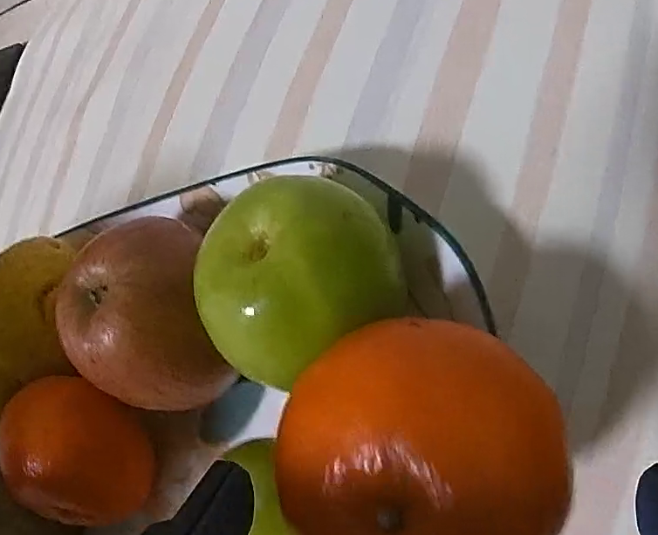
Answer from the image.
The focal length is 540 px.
<question>Report the depth difference of pixel (176, 476) with respect to pixel (549, 264). Answer in a sentence.</question>
<answer>That's about 1.7 inches.</answer>
<question>Is pixel (189, 324) or is pixel (515, 71) the farther one from the camera? Answer in a sentence.</question>
<answer>The more distant is pixel (515, 71).</answer>
<question>Which object lies further away from the lens, pixel (509, 302) or pixel (450, 55)? Answer in a sentence.</question>
<answer>It would be pixel (450, 55).</answer>
<question>What's the distance from my viewpoint to pixel (11, 424)? Tell me briefly.</question>
<answer>Close to 6.6 inches.</answer>
<question>Distance between pixel (189, 324) and pixel (509, 302) please
Tell me briefly.</question>
<answer>Straight line: 3.8 inches.</answer>
<question>Find the distance between pixel (11, 424) and pixel (549, 264). Tell me briefly.</question>
<answer>roughly 7.7 inches</answer>
